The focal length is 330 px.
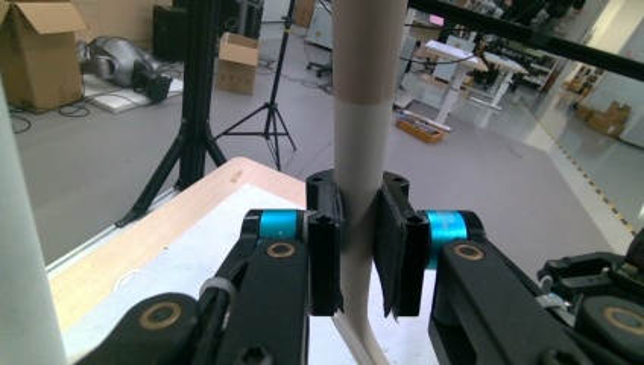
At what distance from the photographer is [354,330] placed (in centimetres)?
11.3

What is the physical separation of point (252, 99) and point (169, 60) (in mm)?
861

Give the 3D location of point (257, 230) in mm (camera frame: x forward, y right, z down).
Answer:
(83, -16, 12)

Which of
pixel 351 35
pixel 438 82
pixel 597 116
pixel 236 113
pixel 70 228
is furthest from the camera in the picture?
pixel 597 116

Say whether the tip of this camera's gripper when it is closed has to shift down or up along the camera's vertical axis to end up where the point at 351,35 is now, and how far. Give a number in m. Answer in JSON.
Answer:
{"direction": "up", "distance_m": 0.039}

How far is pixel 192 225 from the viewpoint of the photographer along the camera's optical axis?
1.524 feet

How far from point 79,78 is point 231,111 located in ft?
2.83

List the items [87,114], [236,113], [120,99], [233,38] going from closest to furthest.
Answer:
[87,114] → [120,99] → [236,113] → [233,38]

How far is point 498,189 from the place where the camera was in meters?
2.41

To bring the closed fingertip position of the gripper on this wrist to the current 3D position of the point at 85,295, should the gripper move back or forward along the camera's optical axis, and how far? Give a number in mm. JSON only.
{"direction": "forward", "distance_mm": 230}

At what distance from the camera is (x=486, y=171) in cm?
262.0

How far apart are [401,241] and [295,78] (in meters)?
3.43

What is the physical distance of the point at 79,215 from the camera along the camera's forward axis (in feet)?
3.97

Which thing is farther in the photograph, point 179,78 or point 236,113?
point 179,78

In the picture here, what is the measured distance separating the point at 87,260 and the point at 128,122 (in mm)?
1697

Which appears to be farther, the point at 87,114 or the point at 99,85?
the point at 99,85

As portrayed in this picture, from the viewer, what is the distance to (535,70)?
5304 mm

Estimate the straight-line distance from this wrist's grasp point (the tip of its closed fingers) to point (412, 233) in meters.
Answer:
0.04

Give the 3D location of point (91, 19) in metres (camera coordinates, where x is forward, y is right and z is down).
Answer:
(2.274, -1.602, -1.136)

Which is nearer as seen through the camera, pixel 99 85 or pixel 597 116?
pixel 99 85

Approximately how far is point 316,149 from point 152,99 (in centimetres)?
107.6

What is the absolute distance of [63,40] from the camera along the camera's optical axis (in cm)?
163.7

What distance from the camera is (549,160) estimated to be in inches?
131.20

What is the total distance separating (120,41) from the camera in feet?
6.63

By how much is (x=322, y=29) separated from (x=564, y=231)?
3.47m

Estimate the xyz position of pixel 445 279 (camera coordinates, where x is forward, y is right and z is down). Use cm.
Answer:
(6.9, 2.6, 2.0)

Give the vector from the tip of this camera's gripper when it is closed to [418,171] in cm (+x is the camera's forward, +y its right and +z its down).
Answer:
(217.0, 65.7, -8.6)
